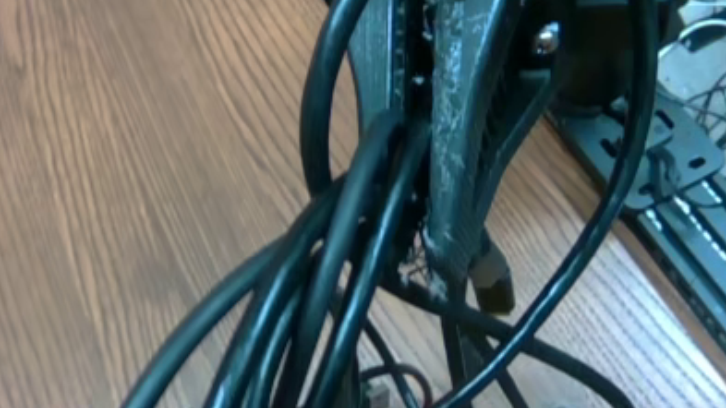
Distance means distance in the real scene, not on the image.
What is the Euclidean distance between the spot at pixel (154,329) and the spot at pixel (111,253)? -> 75 mm
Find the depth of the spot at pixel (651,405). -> 357 mm
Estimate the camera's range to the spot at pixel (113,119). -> 508 mm
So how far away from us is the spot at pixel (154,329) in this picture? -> 424 mm
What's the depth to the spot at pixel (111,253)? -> 455 mm
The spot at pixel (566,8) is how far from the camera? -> 143 mm
